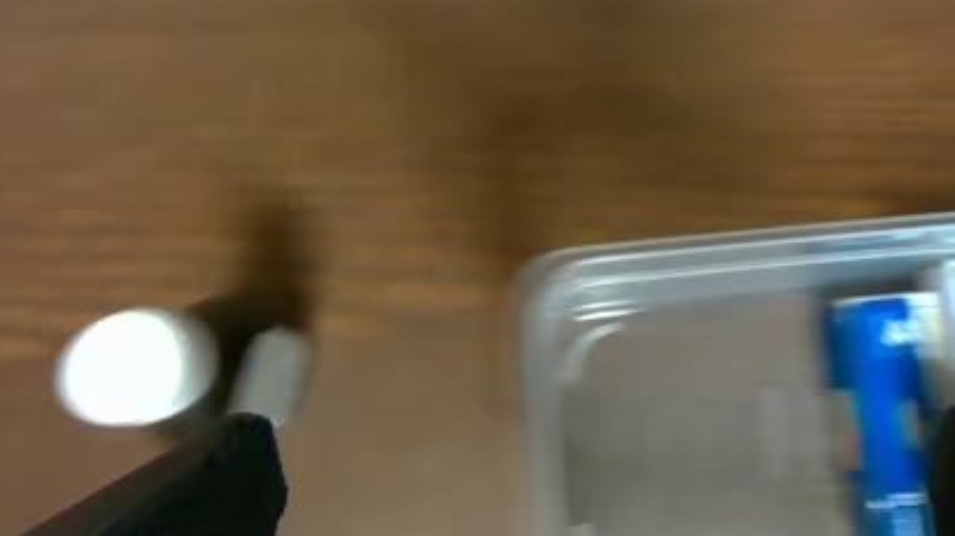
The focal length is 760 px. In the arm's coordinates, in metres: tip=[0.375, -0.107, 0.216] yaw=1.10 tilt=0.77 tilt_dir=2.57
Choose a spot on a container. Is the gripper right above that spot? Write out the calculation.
Container: pixel (683, 483)
Spot straight below the gripper: (530, 434)
Error right in the image: about 0.063 m
Error up in the image: about -0.018 m
Image right, in the arm's axes = (cos(yaw), sin(yaw)) = (cos(1.10), sin(1.10)) = (0.454, 0.891)
Image up, in the arm's axes = (-sin(yaw), cos(yaw)) = (-0.891, 0.454)
Move = error right * image right + error up * image up = 0.063 * (0.454, 0.891) + (-0.018) * (-0.891, 0.454) = (0.045, 0.048) m
Goal = tip + move = (0.375, -0.107) + (0.045, 0.048) = (0.420, -0.059) m
Distance to move = sqrt(0.045^2 + 0.048^2) = 0.066 m
Lined up (within 0.02 m)? 0.066 >= 0.02, so no
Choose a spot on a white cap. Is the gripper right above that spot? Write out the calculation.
White cap: pixel (140, 364)
Spot straight below the gripper: (530, 434)
Error right in the image: about -0.107 m
Error up in the image: about 0.017 m
Image right, in the arm's axes = (cos(yaw), sin(yaw)) = (cos(1.10), sin(1.10)) = (0.454, 0.891)
Image up, in the arm's axes = (-sin(yaw), cos(yaw)) = (-0.891, 0.454)
Move = error right * image right + error up * image up = -0.107 * (0.454, 0.891) + 0.017 * (-0.891, 0.454) = (-0.064, -0.088) m
Goal = tip + move = (0.375, -0.107) + (-0.064, -0.088) = (0.311, -0.195) m
Distance to move = sqrt((-0.064)^2 + (-0.088)^2) = 0.109 m
Lined up (within 0.02 m)? 0.109 >= 0.02, so no
